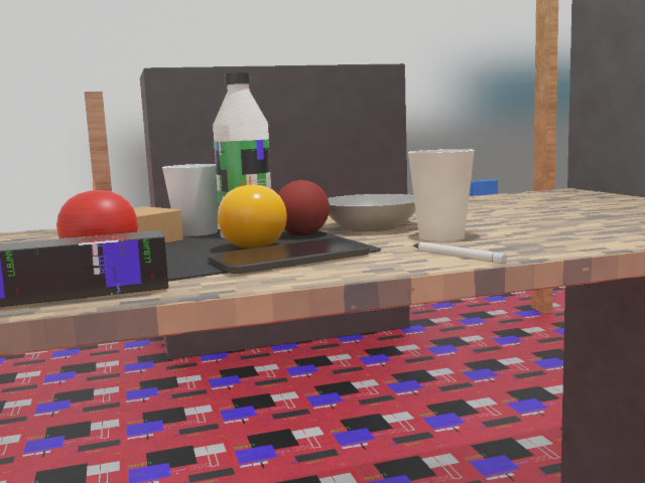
quick check: the phone located at x=286, y=255 or the point at x=331, y=359 closer to cam?
the phone located at x=286, y=255
quick check: the point at x=37, y=235 or the cup located at x=441, y=192 closer to cam?
the cup located at x=441, y=192
quick check: the point at x=127, y=345 or the ball located at x=304, y=207 closer to cam?
the ball located at x=304, y=207
quick check: the bottle located at x=240, y=139 or the point at x=379, y=331 closer to cam?
the bottle located at x=240, y=139
quick check: the point at x=122, y=401 or the point at x=229, y=150 closer to cam?
the point at x=229, y=150
what is distance of the point at x=167, y=179 to the camera
0.836m
What is the Euclidean distance between the bottle located at x=240, y=139 and the ball located at x=304, y=207?
0.111m
